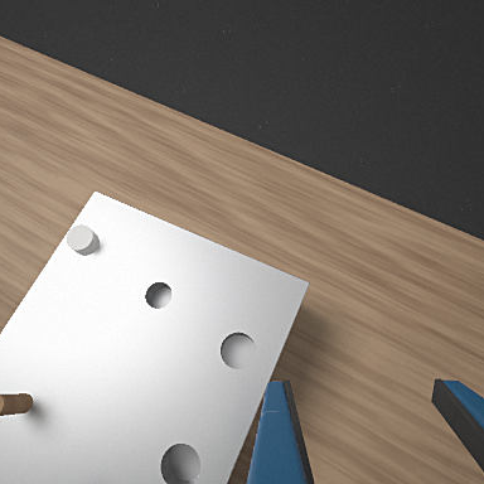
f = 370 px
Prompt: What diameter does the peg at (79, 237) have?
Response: 1.7cm

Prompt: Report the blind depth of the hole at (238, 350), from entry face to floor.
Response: 1.1cm

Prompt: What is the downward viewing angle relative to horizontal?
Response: 69 degrees

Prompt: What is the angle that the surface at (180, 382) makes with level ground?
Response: 0 degrees

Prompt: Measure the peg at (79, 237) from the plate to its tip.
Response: 1.1cm

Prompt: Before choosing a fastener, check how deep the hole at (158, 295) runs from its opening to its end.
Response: 1.4cm

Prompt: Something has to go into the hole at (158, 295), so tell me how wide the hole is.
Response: 1.7cm

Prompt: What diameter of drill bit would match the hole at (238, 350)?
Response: 2.1cm

